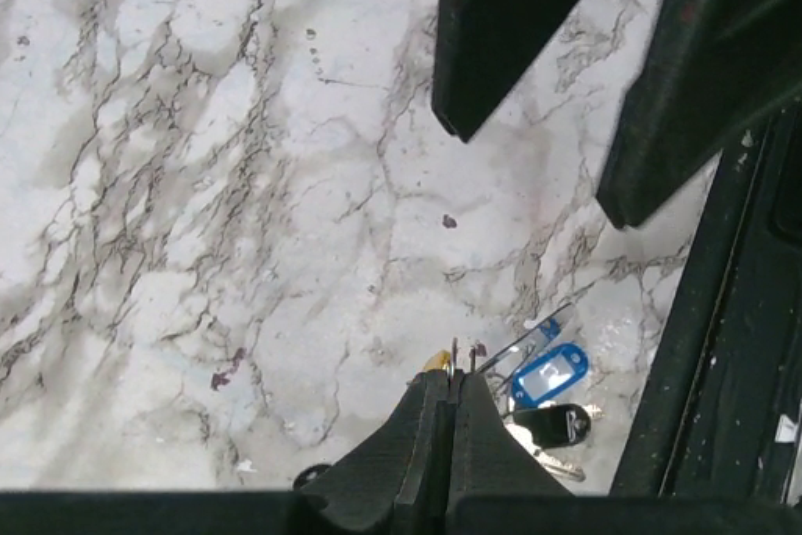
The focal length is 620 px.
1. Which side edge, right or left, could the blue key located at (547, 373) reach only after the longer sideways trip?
left
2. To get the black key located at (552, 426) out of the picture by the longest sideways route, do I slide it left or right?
left
